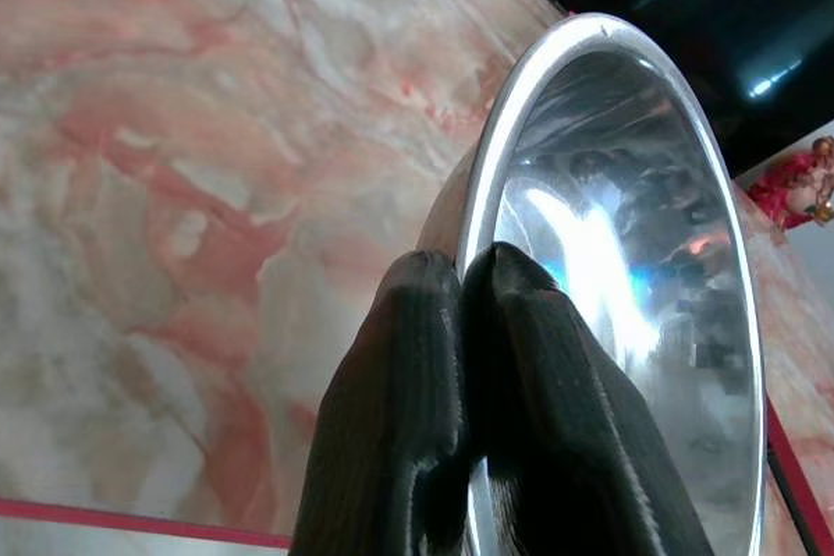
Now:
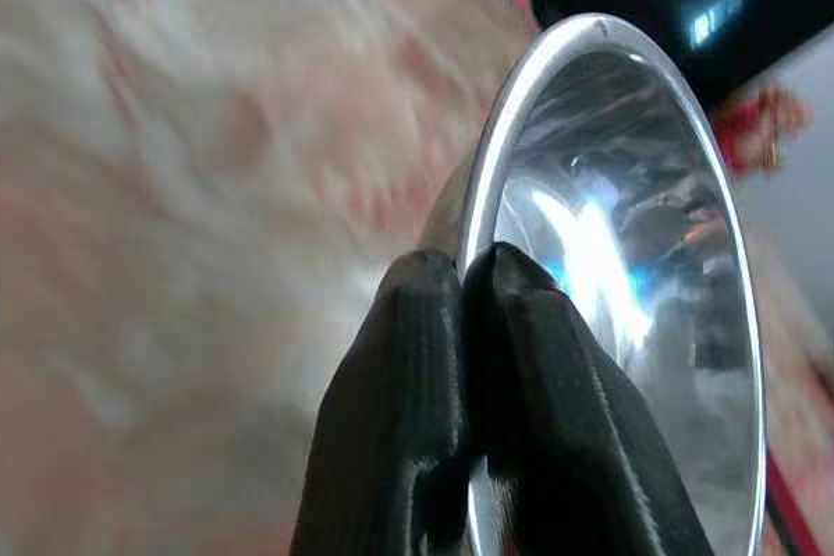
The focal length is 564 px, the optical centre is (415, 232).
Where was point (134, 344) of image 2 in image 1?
[298, 127]
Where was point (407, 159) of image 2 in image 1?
[468, 100]
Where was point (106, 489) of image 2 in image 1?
[285, 183]
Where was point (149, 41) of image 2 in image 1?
out of view
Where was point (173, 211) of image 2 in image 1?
[318, 74]
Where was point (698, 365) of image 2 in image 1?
moved
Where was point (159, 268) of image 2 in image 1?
[311, 98]
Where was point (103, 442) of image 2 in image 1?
[283, 163]
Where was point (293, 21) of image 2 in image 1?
out of view
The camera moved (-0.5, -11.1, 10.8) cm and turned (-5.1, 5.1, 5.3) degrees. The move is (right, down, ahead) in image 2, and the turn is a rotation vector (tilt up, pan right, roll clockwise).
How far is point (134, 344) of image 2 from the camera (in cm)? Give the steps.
Match in image 1: (298, 127)
Lens distortion: small
Without the rotation = (298, 127) rotated by (5.1, -5.1, -5.3) degrees = (229, 85)
Shift in y = 85 - 344 = -259 px
Pixels from centre = 85 - 232 = -147 px
Depth = (focal length * move down - pixels from centre * move ahead) / shift = (564 * (-11.1) - (-147) * 10.8) / (-259) = (-6260.4 - (-1587.6)) / (-259) = -4672.8 / (-259) = 18.0 cm
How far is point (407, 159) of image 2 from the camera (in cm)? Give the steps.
Match in image 1: (468, 100)
Lens distortion: small
Without the rotation = (468, 100) rotated by (5.1, -5.1, -5.3) degrees = (403, 44)
Shift in y = 44 - 159 = -115 px
Pixels from centre = 44 - 232 = -188 px
Depth = (focal length * move down - pixels from centre * move ahead) / shift = (564 * (-11.1) - (-188) * 10.8) / (-115) = (-6260.4 - (-2030.4)) / (-115) = -4230 / (-115) = 36.8 cm
